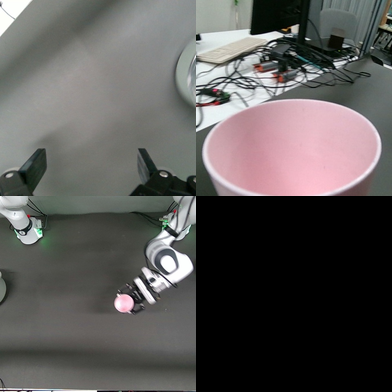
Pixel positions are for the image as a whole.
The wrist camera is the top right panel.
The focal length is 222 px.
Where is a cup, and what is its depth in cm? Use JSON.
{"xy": [292, 173], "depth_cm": 15.2}
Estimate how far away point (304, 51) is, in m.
1.029
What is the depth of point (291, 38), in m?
1.258
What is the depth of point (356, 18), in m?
2.200
